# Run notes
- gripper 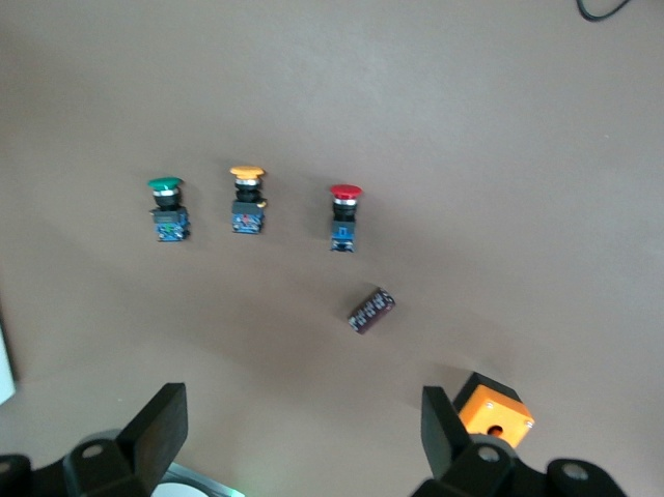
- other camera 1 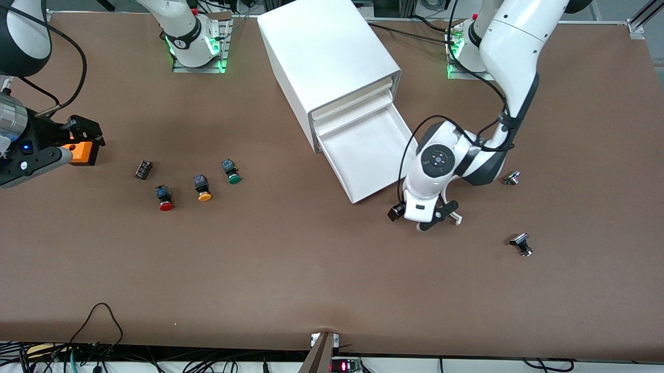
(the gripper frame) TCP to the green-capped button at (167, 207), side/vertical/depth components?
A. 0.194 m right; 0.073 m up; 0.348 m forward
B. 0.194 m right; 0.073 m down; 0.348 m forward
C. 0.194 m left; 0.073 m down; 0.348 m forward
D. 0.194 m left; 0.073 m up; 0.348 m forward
D. 0.194 m left; 0.073 m up; 0.348 m forward
